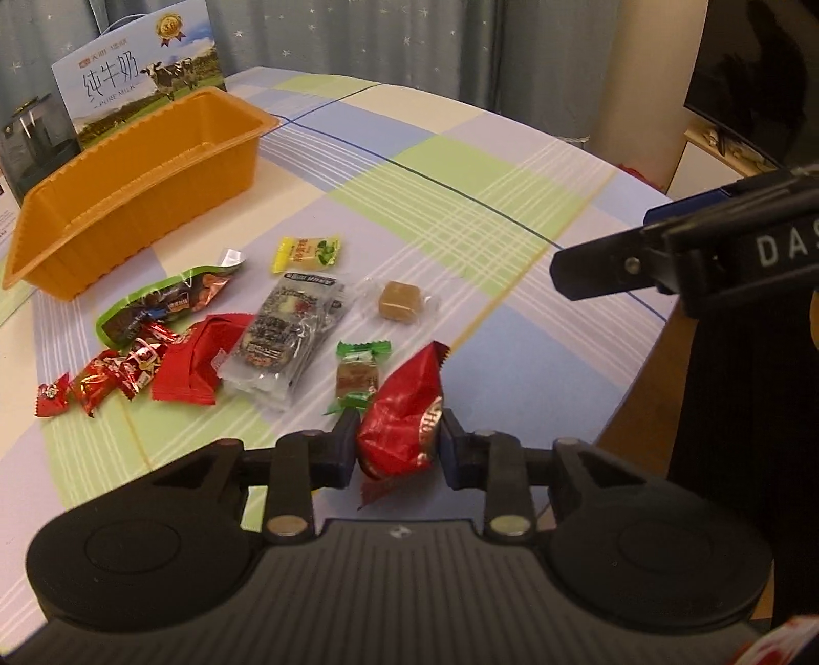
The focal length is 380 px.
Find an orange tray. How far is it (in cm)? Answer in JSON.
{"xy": [103, 220], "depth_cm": 21.9}
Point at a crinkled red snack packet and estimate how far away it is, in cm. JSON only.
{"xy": [396, 433], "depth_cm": 12.9}
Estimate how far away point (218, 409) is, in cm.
18.9
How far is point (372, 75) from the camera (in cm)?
103.7
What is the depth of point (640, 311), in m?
0.216
